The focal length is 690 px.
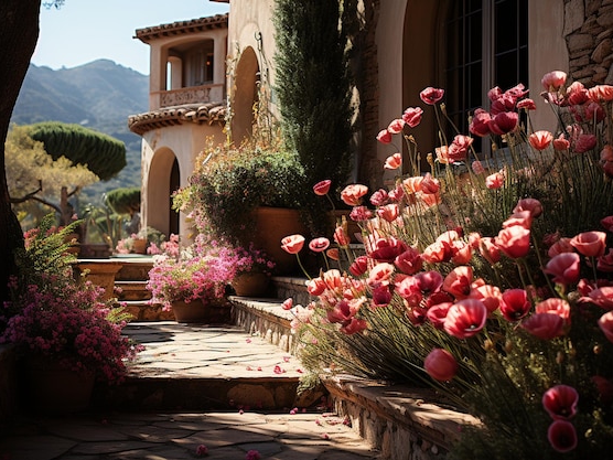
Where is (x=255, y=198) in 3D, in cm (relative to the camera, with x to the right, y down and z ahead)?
(-56, -35, 759)

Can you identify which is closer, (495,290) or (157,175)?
(495,290)

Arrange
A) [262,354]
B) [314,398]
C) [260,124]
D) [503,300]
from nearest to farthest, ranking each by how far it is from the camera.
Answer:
[503,300], [314,398], [262,354], [260,124]

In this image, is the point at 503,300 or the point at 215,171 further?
the point at 215,171

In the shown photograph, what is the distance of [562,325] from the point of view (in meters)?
1.83

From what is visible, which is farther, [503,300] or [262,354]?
[262,354]

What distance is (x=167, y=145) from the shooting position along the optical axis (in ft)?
61.6

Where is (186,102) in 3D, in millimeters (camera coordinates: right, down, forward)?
(-3429, -3667, 19817)

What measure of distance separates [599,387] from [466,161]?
165 centimetres

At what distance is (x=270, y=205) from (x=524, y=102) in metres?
4.68

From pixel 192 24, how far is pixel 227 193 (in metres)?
13.8

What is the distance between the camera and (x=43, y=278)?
187 inches

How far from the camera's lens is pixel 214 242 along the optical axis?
26.9 ft

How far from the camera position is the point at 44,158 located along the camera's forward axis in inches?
1058

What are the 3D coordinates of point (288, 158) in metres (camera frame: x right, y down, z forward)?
(-0.21, -0.83, 8.02)

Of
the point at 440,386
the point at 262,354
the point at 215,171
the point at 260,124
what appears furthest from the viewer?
the point at 260,124

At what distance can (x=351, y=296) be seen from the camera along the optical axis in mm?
3206

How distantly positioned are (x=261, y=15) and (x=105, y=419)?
8125 millimetres

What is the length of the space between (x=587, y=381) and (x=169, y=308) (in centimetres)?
659

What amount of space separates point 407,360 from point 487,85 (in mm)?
3849

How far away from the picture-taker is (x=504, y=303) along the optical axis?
6.66ft

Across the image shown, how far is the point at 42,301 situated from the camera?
173 inches

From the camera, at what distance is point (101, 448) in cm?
342
